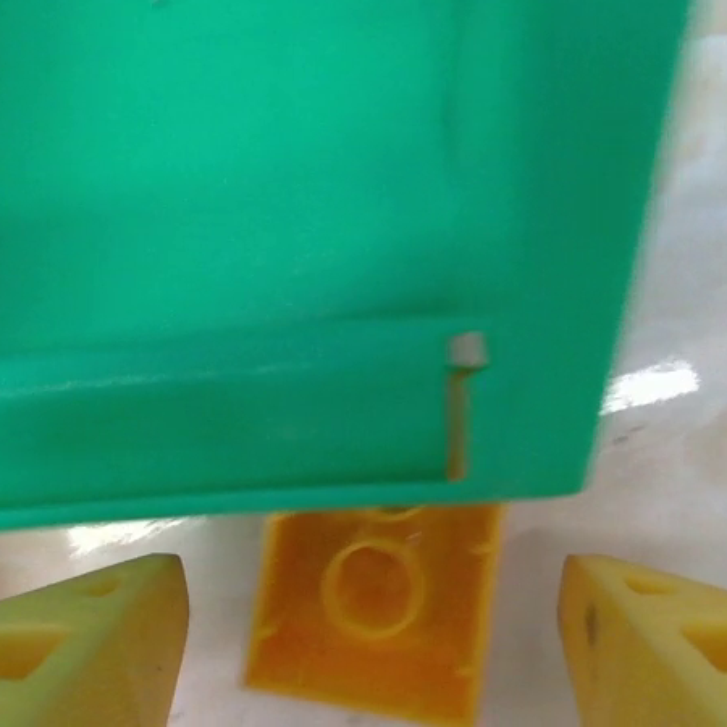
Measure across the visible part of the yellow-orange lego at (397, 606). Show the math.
Real span ≈ 3.1 cm
Edge pixels: (259, 589), (488, 618)
Apparent span = √((488 - 259)² + (618 - 589)²) = 231 px
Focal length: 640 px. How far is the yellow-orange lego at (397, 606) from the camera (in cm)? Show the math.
Depth = focal length · real span / apparent span = 640 · 3.1 / 231 = 8.6 cm
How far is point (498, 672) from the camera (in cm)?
10.4
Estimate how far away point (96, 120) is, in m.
0.12
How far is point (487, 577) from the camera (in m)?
0.08
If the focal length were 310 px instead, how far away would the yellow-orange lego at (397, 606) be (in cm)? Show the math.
Depth = focal length · real span / apparent span = 310 · 3.1 / 231 = 4.2 cm
